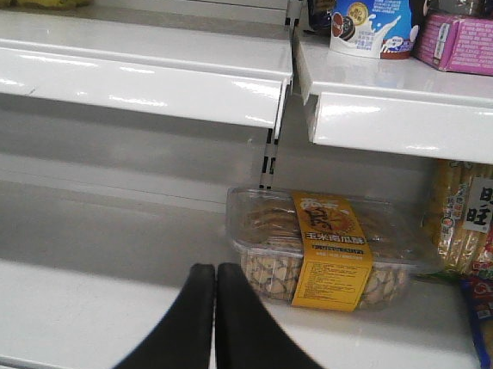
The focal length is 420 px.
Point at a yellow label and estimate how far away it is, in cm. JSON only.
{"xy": [336, 266], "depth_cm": 46.0}
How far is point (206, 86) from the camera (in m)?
0.260
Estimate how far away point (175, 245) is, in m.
0.605
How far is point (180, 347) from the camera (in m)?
0.075
